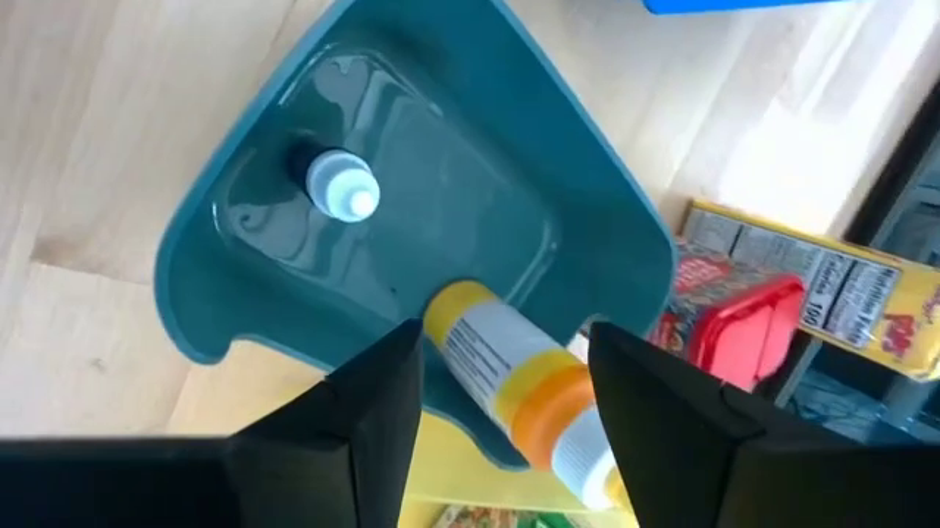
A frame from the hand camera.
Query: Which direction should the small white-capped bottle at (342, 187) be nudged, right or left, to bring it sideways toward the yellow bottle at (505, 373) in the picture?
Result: right
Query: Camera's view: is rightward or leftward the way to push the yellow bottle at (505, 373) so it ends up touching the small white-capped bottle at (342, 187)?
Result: leftward
